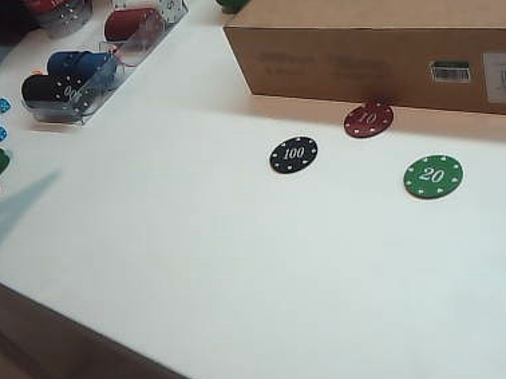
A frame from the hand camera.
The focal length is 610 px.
Measured in 3D, the distance from the maroon chip near [367, 119] to the box near [431, 43] is 0.08 m.
The width of the maroon chip is 0.04 m.
The range from the camera to the box is 0.41 m.
